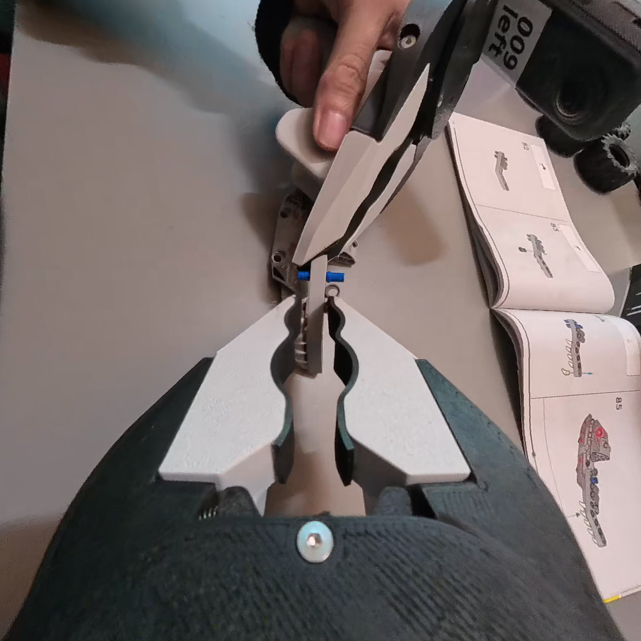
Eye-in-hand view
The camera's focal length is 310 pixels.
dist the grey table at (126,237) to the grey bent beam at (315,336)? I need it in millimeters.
About 119 millimeters apart.
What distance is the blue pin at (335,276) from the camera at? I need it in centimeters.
About 15.7 centimeters from the camera.
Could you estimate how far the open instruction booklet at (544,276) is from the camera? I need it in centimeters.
Looks like 24.7 centimeters.
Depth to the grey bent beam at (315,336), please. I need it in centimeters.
15.6 centimeters.
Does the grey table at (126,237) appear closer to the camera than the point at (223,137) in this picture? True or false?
true
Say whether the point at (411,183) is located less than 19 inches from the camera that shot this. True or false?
true
